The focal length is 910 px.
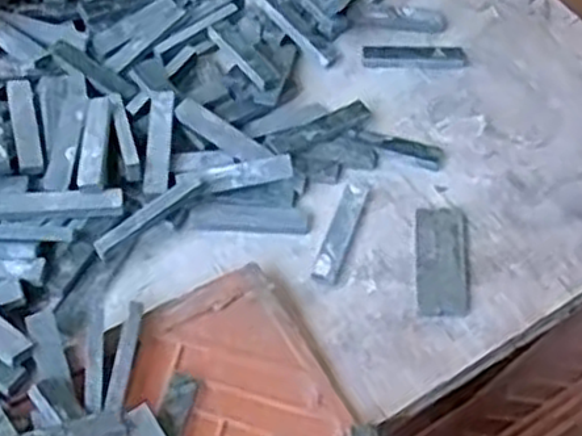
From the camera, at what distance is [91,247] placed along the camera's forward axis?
464 millimetres

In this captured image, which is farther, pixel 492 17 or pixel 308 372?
pixel 492 17

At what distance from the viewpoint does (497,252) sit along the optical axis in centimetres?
48.2

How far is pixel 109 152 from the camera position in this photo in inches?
19.15

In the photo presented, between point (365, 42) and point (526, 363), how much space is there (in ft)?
0.890

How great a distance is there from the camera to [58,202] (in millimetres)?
468

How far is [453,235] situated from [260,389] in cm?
13.2

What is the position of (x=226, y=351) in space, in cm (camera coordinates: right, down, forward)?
(-3.1, 6.3, 43.6)

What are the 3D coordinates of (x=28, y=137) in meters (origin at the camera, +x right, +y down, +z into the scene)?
(-0.142, -0.044, 0.488)

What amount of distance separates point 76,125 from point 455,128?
21.6 centimetres

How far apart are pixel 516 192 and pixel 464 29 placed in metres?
0.130

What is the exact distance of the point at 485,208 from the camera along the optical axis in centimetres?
49.5

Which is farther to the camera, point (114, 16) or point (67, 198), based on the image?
point (114, 16)

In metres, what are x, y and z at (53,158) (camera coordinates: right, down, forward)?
(-0.127, -0.032, 0.483)

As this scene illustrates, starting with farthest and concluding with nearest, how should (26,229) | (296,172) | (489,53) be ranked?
(489,53) > (296,172) > (26,229)

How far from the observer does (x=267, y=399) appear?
42.7 cm

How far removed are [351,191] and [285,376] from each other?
4.52 inches

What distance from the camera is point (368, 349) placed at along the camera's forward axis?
45.0 cm

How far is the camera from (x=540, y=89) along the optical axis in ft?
1.793

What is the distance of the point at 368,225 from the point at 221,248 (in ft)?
0.264

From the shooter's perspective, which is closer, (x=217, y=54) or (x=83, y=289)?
(x=83, y=289)

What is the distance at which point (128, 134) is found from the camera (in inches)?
19.44

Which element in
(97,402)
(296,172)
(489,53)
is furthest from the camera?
(489,53)
